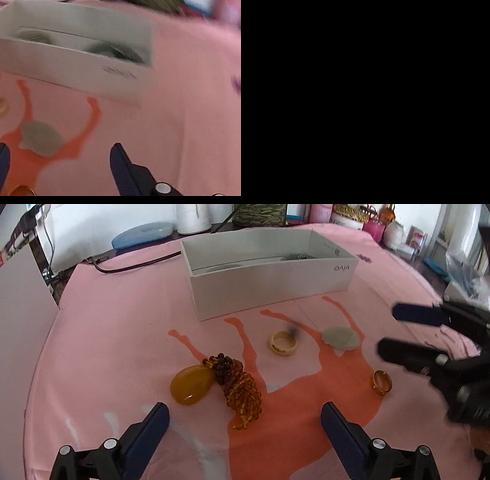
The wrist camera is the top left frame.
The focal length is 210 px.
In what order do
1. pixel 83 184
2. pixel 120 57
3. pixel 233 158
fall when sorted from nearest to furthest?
pixel 83 184 < pixel 233 158 < pixel 120 57

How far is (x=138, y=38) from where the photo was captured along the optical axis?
0.819 feet

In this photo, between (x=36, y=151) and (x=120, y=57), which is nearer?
(x=36, y=151)

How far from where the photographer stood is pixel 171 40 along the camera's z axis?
0.964 feet

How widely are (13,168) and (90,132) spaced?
0.226 ft

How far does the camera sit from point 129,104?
0.198m

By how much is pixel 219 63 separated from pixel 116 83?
0.607 ft

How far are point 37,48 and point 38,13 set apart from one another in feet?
0.337

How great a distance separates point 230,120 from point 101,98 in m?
0.146

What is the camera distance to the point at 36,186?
5.08 inches

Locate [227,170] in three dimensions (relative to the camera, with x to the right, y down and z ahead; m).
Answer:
(0.104, 0.064, 0.167)

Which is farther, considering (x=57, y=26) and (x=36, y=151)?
(x=57, y=26)

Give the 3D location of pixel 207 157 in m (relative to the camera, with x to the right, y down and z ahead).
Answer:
(0.082, 0.052, 0.173)

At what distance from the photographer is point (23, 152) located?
0.472 feet

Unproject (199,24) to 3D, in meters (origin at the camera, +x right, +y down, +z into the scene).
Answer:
(0.152, -0.129, 0.348)

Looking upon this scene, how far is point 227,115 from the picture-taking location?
0.212 meters

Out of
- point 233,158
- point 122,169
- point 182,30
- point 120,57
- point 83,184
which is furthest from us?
point 182,30

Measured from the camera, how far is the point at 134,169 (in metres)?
0.090

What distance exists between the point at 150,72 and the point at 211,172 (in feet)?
0.336

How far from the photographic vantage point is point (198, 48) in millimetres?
296

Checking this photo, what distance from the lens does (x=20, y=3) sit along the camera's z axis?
0.230 meters

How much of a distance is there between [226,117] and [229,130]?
1.8cm
